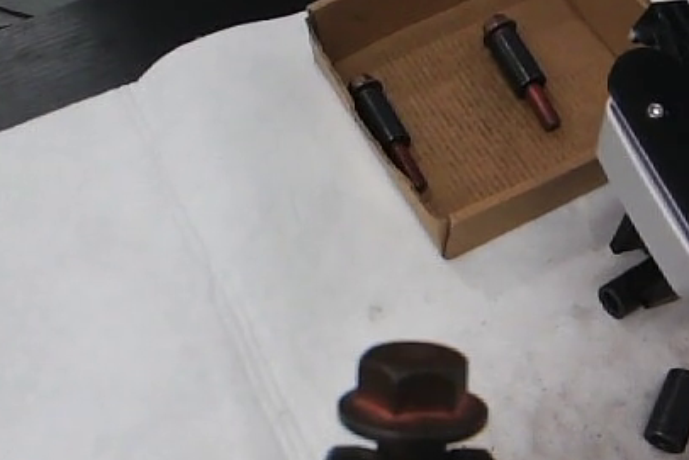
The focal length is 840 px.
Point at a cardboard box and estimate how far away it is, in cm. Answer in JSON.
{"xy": [404, 28], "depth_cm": 48.6}
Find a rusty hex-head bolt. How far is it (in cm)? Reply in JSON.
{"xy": [413, 398], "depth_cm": 10.9}
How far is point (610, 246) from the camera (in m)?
0.406
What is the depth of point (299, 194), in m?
0.437
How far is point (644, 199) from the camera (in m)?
0.263
